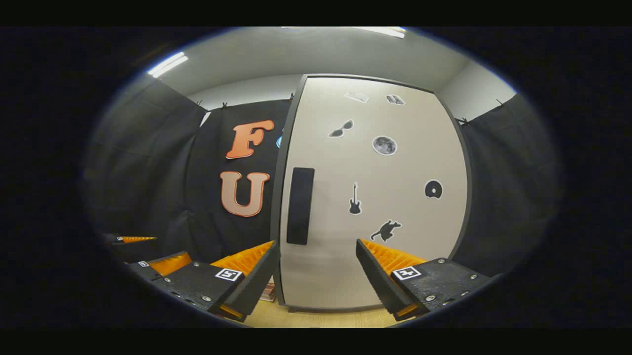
What distance is the spot at pixel [305, 266] from the camera at?
roughly 9.6 inches
How long would a straight line from the spot at pixel [382, 165] to the spot at pixel [385, 220] be?
roughly 4.4 inches
How far into the scene is the spot at pixel [328, 207], counting from the camera?
roughly 10.3 inches
What's the depth to the spot at pixel [436, 227]?
roughly 9.4 inches
What is the distance between the camera and the spot at pixel [375, 237]?
roughly 9.6 inches
